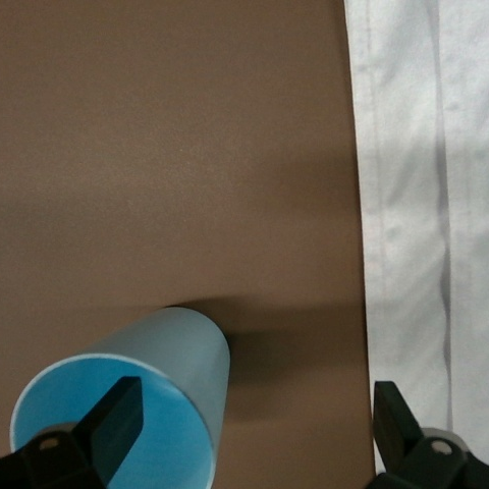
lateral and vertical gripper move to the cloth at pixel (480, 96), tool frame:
right: 10.5 cm; up: 13.3 cm
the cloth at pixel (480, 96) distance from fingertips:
17.3 cm
